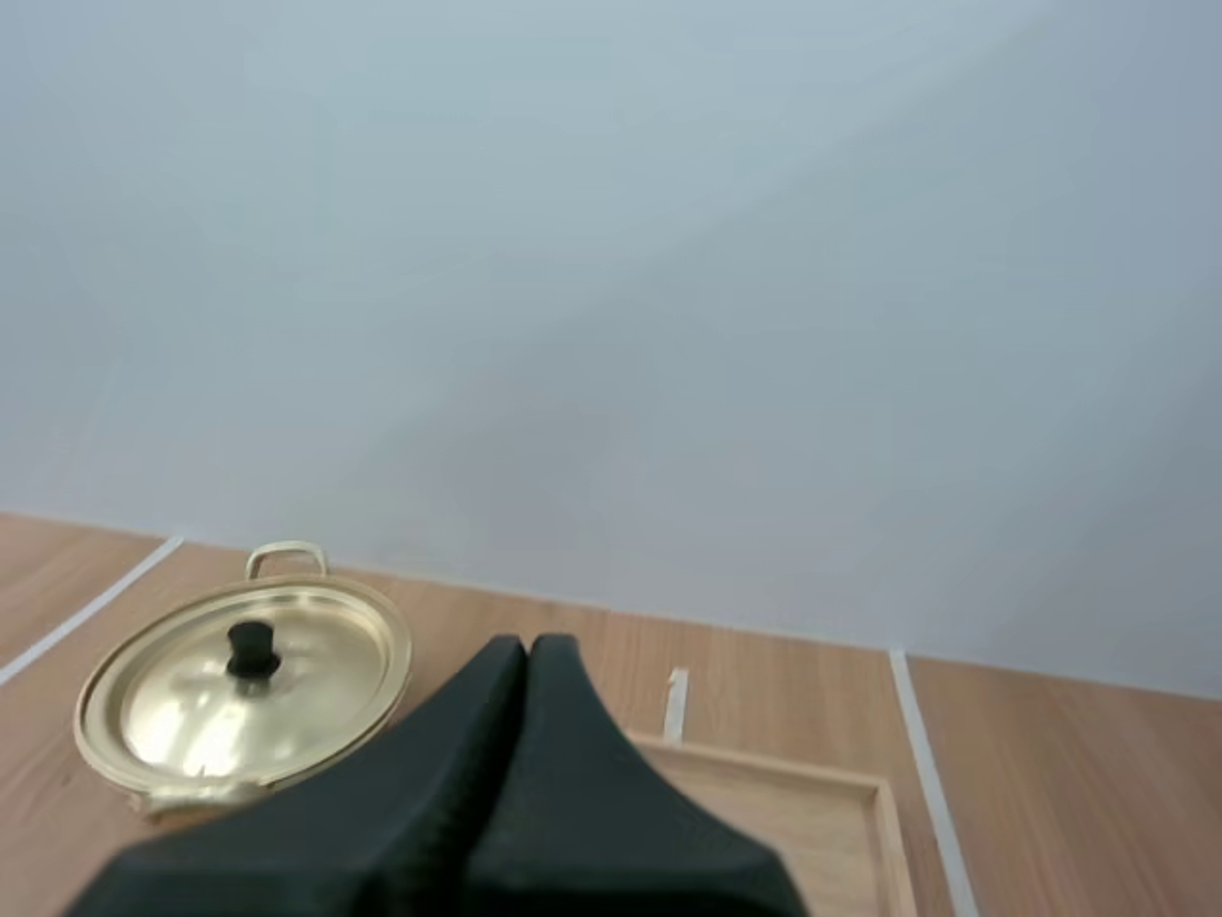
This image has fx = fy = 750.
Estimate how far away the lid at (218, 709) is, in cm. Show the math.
True span ~ 16.8 cm
Opposite edges: (115, 781), (381, 597)
Span in pixels = sqrt((381 - 115)**2 + (781 - 597)**2) = 323 px
Distance = focal length * true span / span in pixels = 750 * 16.8 / 323 = 39.0 cm
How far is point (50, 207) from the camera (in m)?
0.525
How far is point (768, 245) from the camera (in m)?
0.456
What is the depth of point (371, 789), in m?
0.066
